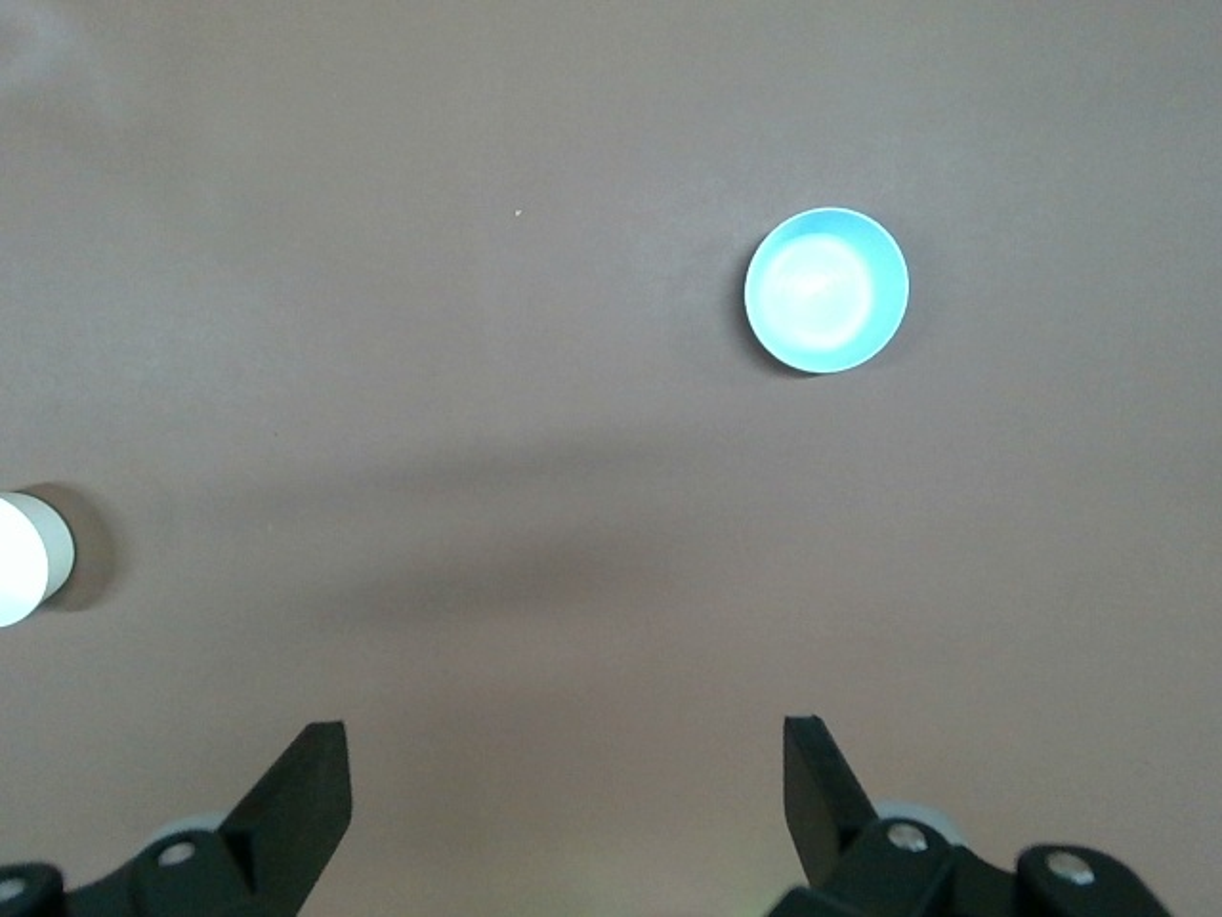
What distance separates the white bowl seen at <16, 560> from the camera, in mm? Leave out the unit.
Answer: 604
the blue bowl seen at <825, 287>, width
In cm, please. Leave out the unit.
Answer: 12.3
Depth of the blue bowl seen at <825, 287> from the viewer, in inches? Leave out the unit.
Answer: 22.8
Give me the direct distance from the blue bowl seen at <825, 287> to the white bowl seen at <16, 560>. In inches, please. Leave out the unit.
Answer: 27.4
